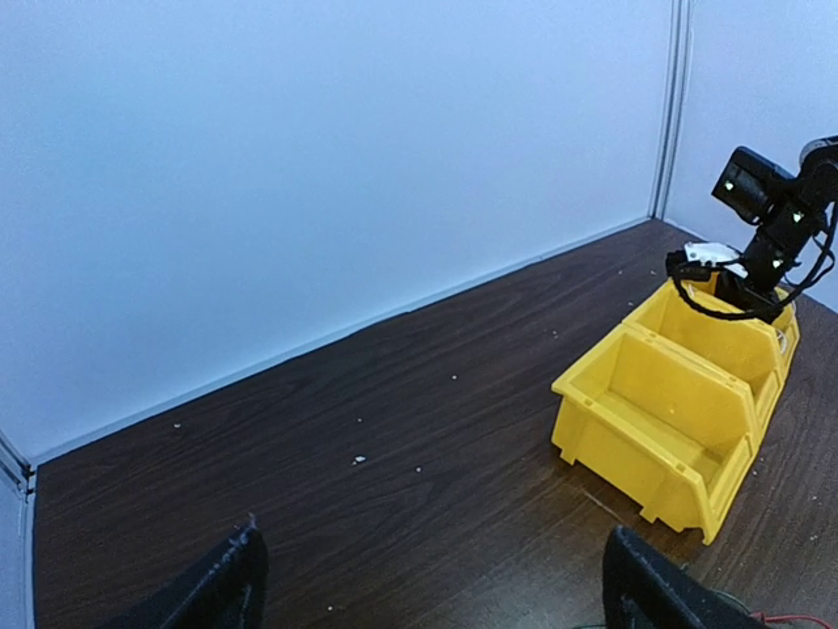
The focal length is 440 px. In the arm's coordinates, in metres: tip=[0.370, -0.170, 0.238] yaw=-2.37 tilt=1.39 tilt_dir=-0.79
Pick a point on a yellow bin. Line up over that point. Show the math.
Yellow bin: pixel (671, 400)
Going straight down, the gripper lands: below the picture
Error right in the picture ~ 0.216 m
Error up in the picture ~ 0.225 m
Picture right, in the arm's axes = (cos(yaw), sin(yaw)) = (cos(-2.37), sin(-2.37)) = (-0.717, -0.697)
Picture up, in the arm's axes = (-sin(yaw), cos(yaw)) = (0.697, -0.717)
Move = error right * picture right + error up * picture up = 0.216 * (-0.717, -0.697) + 0.225 * (0.697, -0.717) = (0.002, -0.312) m
Target = tip + move = (0.370, -0.170) + (0.002, -0.312) = (0.372, -0.482) m
Length of the move = sqrt(0.002**2 + (-0.312)**2) = 0.312 m
Lined up to begin with (within 0.02 m)? 0.312 >= 0.02, so no
